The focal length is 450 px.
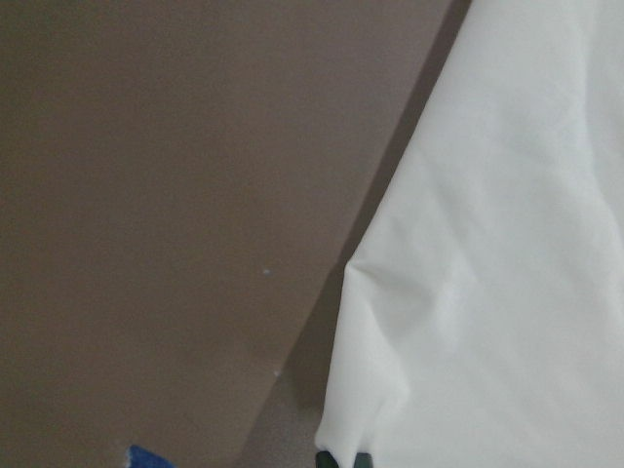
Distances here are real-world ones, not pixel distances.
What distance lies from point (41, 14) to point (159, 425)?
16.1 cm

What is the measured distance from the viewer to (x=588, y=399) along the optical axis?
18.7 cm

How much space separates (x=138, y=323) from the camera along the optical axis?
17.3 centimetres

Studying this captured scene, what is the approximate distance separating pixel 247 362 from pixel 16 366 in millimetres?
86

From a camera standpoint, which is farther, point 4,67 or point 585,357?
point 585,357

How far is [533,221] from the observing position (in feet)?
0.595

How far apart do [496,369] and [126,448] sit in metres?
0.147

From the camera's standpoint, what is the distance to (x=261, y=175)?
0.176 metres

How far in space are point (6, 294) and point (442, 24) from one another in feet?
0.648

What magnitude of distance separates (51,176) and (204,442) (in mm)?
116

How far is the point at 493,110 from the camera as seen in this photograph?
183mm

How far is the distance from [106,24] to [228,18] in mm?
45

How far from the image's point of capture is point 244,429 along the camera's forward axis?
0.178 metres

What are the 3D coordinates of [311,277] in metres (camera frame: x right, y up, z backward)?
(0.000, -0.016, -0.179)

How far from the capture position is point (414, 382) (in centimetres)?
17.0

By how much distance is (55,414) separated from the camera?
0.560ft

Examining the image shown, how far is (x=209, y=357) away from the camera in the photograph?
176 mm

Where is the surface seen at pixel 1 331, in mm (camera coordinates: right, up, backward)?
(-116, -35, -168)

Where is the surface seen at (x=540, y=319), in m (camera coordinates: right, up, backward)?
(0.092, -0.033, -0.183)
